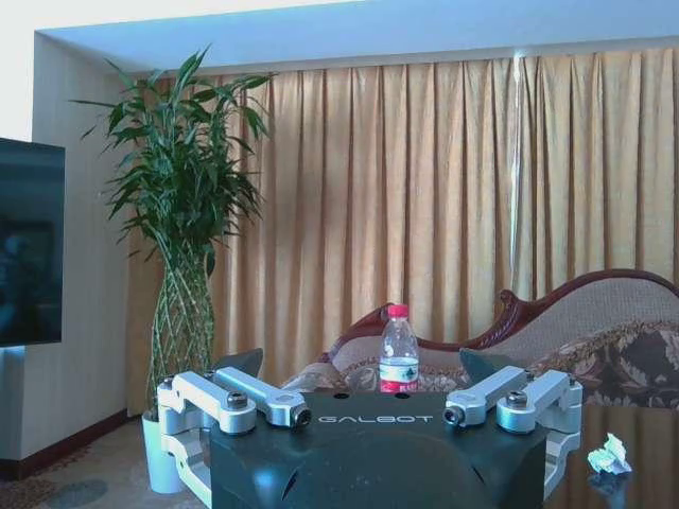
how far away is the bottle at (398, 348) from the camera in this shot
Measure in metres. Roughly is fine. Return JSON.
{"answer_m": 0.7}
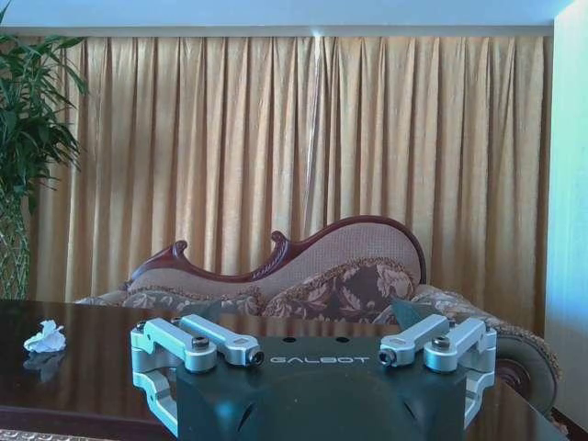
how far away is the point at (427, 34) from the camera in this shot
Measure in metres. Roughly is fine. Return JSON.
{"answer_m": 2.5}
